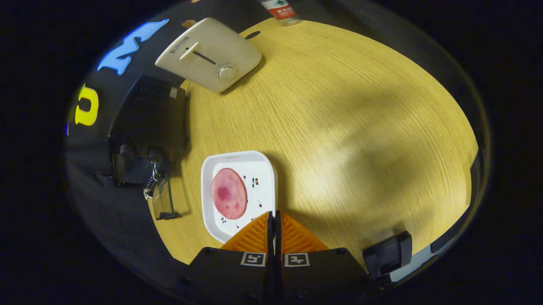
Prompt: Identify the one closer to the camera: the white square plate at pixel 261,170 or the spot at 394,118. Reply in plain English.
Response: The spot at 394,118 is closer.

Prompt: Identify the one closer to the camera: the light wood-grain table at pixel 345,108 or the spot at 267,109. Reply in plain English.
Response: The light wood-grain table at pixel 345,108 is closer.

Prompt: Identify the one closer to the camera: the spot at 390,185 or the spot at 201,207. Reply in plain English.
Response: The spot at 390,185 is closer.

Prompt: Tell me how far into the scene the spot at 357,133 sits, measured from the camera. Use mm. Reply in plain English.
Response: Somewhere near 121 mm.

